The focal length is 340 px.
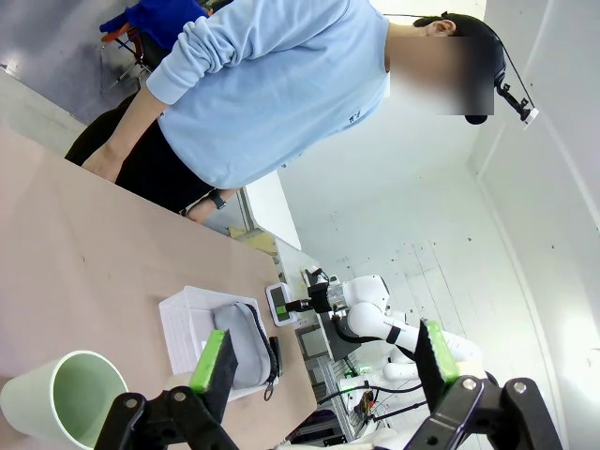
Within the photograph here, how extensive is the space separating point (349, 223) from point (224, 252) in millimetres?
2616

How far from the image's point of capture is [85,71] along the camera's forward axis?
1.73m

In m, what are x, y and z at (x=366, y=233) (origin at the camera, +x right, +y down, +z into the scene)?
(0.654, 0.036, 3.332)

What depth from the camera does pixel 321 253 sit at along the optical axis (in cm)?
340.3

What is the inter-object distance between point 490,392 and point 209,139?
68.3cm

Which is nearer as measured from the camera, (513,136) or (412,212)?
(513,136)

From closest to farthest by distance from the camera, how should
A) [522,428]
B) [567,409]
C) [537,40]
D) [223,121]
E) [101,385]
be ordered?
[522,428] → [101,385] → [223,121] → [537,40] → [567,409]

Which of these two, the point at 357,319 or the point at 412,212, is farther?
the point at 412,212

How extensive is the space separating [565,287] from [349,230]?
84.11 inches

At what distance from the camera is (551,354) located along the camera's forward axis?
92.54 inches

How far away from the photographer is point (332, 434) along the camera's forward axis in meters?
2.09

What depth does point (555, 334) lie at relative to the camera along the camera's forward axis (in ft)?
7.51

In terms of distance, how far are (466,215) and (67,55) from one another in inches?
140.50

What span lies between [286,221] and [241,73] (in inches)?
40.68

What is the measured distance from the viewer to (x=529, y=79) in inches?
75.42

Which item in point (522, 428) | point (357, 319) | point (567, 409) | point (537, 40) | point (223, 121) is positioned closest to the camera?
point (522, 428)

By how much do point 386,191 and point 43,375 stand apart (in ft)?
11.05

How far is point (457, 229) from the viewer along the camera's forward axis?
10.017 feet

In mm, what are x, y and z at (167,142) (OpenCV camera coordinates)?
(-288, -192, 682)

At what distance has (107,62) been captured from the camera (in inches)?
77.61

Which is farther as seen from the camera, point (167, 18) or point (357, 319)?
point (167, 18)

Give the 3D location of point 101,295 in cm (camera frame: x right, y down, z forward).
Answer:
(-30.5, 10.1, 45.4)

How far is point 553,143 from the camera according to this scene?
1913 millimetres
